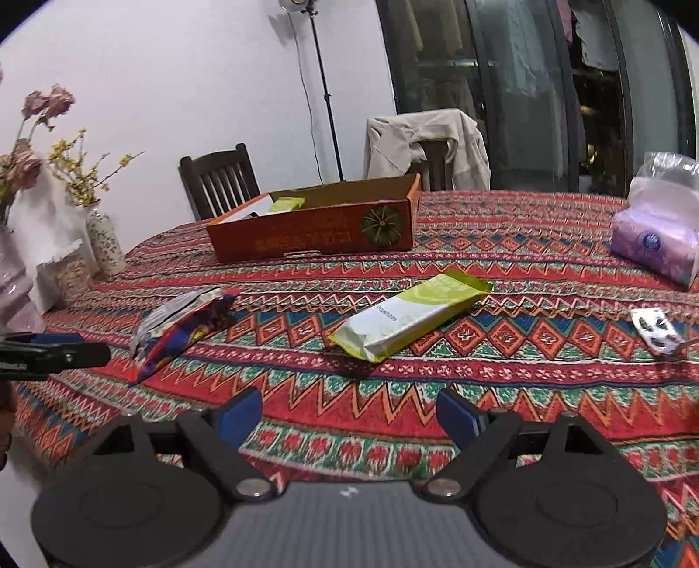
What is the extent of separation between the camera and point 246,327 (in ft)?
1.043

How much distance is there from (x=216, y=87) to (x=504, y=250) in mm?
1321

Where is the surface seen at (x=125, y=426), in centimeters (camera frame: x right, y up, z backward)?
(-6.4, -3.1, -7.2)

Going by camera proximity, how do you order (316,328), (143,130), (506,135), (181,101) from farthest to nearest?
(506,135), (181,101), (143,130), (316,328)

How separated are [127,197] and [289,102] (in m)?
1.161

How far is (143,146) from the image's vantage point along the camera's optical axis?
77.4cm

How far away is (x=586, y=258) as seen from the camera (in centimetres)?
32.8

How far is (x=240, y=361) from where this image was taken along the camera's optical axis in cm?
27.0

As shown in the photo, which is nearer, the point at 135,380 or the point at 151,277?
the point at 135,380

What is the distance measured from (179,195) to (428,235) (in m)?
0.915

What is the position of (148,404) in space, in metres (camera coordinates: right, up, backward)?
(-0.176, -0.077, -0.235)

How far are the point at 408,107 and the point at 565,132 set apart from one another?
45.33 inches

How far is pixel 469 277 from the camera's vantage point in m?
0.286

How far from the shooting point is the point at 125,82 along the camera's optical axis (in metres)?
0.632

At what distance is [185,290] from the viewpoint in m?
0.439

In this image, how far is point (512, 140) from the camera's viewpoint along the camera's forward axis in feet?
6.210

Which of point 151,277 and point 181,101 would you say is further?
point 181,101

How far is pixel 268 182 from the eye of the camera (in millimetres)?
1446

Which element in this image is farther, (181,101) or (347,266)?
(181,101)

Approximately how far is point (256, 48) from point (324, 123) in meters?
0.636

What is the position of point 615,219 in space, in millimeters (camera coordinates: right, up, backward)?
(354, 129, -312)

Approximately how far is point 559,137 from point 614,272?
7.613ft

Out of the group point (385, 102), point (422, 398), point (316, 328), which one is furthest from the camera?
point (385, 102)
